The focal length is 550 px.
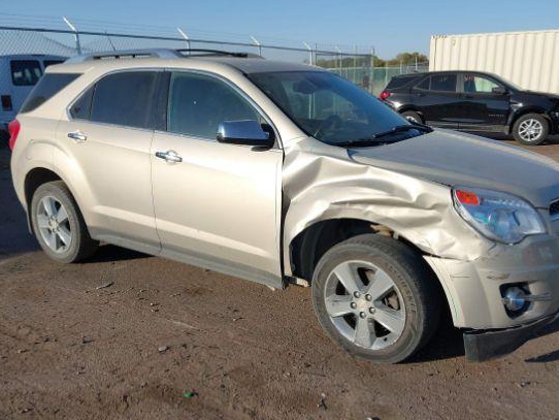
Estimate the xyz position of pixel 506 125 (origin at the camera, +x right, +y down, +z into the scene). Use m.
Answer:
(5.35, -1.99, 12.89)

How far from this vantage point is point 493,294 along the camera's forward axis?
2829mm

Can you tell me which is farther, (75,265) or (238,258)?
(75,265)

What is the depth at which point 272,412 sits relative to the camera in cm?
283

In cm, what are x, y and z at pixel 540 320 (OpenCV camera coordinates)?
(140, 59, 292)

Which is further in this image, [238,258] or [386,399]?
[238,258]

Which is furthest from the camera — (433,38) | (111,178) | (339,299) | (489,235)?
(433,38)

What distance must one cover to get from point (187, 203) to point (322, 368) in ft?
4.90

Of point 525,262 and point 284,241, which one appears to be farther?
point 284,241

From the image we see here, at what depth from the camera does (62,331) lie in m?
3.71

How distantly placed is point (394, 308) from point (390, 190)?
0.71 metres

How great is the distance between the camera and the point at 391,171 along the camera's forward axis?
3.07 metres

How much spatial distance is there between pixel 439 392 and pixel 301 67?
269cm

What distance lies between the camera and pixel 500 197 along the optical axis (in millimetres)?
2902

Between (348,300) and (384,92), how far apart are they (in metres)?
11.9

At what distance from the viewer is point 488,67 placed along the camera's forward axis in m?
17.5

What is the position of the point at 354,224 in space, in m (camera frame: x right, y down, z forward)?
(0.47, 0.09, 3.47)

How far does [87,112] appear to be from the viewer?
458cm

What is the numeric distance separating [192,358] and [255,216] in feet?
3.20

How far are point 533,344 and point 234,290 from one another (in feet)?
7.21

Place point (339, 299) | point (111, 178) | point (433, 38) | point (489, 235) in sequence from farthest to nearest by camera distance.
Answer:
point (433, 38)
point (111, 178)
point (339, 299)
point (489, 235)

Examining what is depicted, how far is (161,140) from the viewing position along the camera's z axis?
4002 mm

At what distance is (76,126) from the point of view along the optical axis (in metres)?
4.56
